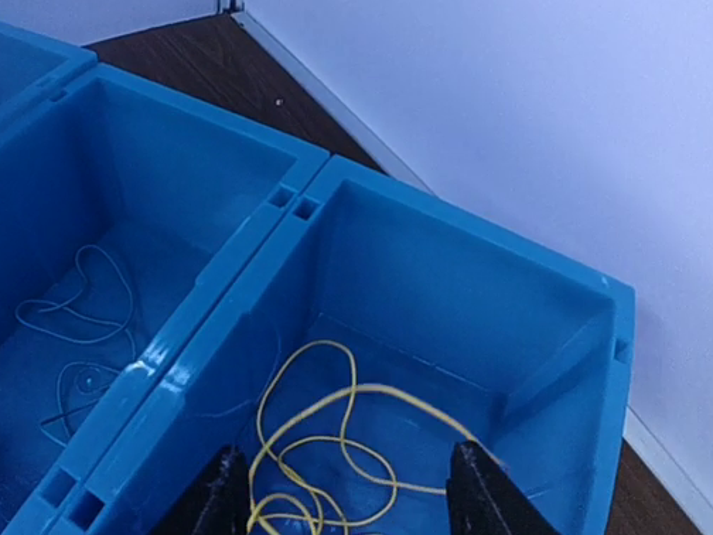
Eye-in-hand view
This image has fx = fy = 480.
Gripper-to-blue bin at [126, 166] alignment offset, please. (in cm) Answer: 13.4 left; 0.3 up
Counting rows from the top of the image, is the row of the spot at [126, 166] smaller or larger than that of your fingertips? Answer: smaller
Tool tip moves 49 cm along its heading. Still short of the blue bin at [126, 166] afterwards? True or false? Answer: false
